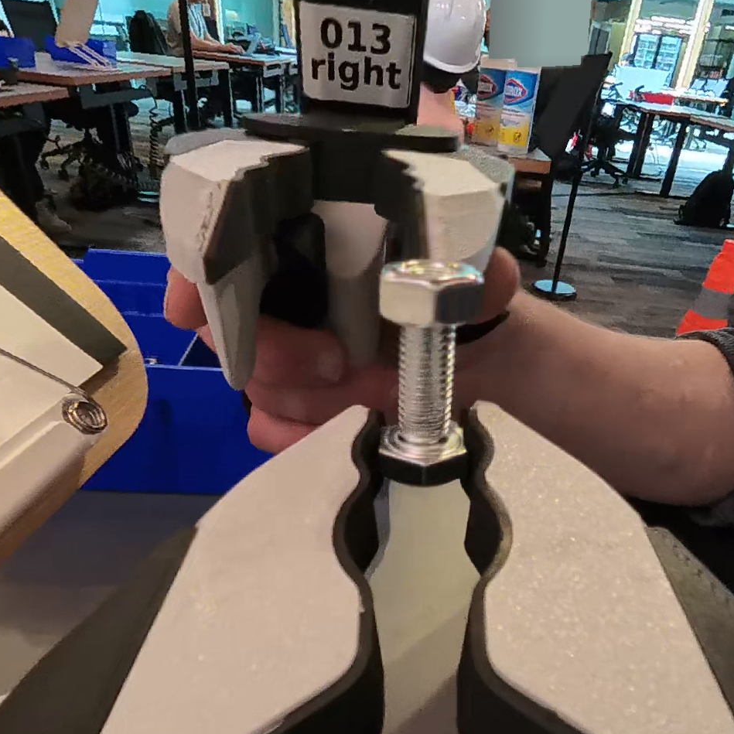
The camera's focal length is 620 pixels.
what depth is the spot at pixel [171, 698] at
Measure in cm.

The camera is 6.6 cm from the spot at pixel [171, 698].

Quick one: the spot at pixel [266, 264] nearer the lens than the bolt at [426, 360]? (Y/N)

N

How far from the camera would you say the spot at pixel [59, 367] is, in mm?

205 mm.

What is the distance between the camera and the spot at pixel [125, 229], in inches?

Somewhere near 141.0 in.

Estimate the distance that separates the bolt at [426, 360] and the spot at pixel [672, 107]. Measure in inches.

Roughly 234.5 in in a straight line.

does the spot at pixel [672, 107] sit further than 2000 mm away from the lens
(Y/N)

Y

